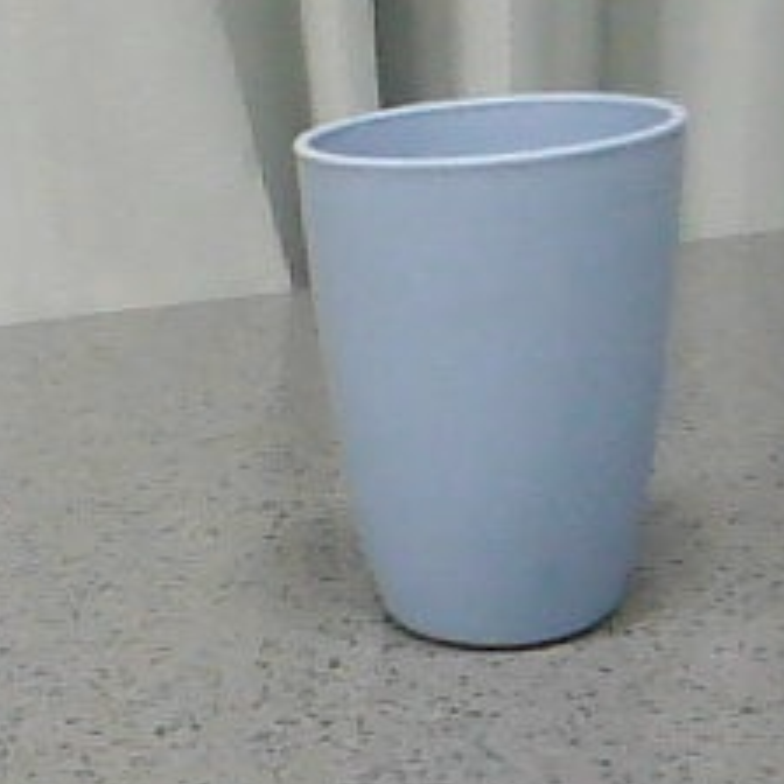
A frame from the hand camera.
Input: From end to end, how long is the blue cup at <491, 372>? Give it in mm.
Output: 121mm.
Input: Is the breadth of the blue cup at <491, 372> smaller than 100mm? Answer yes or no.
Output: Yes.
Input: For this image, determine the depth of the blue cup at <491, 372>. Give it in mm.
Output: 330mm.
